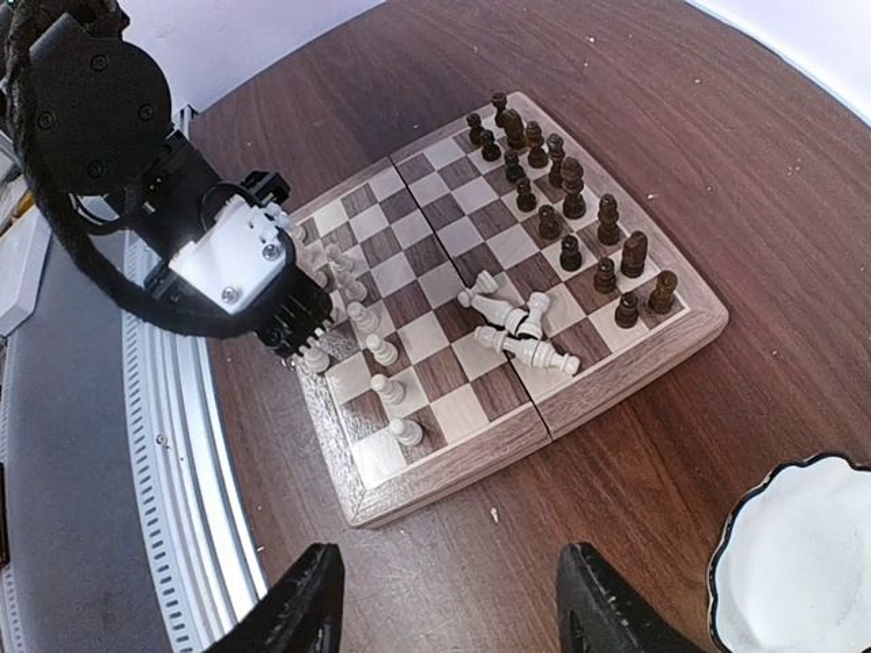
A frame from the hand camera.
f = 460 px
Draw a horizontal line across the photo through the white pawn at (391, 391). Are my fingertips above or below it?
Below.
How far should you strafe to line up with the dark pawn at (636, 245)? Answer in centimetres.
11.6 centimetres to the right.
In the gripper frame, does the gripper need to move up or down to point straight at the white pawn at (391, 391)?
Down.
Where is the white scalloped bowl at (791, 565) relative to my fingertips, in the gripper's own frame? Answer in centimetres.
21.0 centimetres to the right, 12.7 centimetres down, 6.0 centimetres forward.
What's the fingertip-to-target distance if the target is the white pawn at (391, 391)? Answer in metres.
0.210 metres.
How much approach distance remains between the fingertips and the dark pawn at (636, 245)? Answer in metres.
0.199 metres.
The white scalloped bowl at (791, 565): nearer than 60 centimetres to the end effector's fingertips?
Yes.
